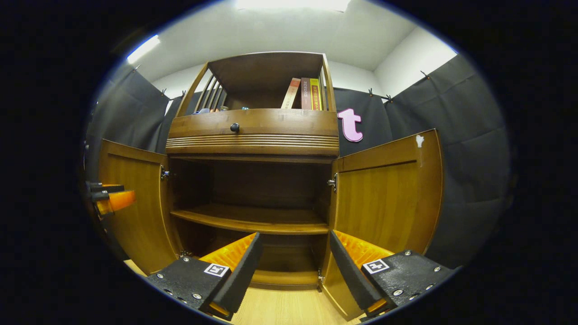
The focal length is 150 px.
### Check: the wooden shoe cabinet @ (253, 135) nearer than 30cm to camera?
No.

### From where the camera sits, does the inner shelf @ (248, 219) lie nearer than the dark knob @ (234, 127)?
No.

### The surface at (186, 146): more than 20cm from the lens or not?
Yes.

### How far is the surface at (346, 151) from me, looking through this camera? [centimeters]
98.1cm.

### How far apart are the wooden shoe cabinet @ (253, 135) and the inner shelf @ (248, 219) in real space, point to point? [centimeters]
33.0cm.

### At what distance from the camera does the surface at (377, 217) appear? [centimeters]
19.5cm.

